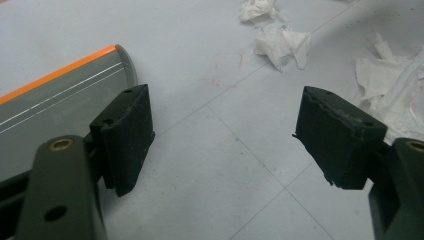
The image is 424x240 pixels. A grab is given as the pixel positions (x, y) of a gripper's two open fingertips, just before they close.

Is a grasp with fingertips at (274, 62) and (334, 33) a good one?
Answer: No

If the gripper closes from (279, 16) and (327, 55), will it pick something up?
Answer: No

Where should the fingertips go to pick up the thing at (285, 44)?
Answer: [[254, 28], [301, 74]]

